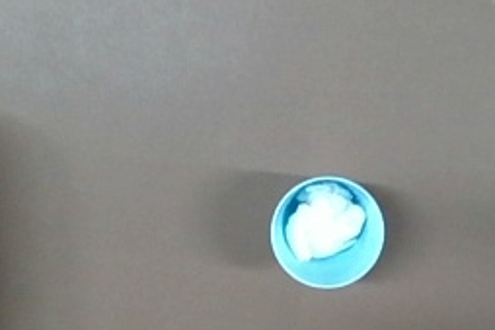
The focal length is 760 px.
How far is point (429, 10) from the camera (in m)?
0.557
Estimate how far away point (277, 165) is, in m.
0.586
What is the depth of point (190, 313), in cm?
61.4
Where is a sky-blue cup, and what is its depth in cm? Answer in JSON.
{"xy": [334, 272], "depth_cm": 54.2}
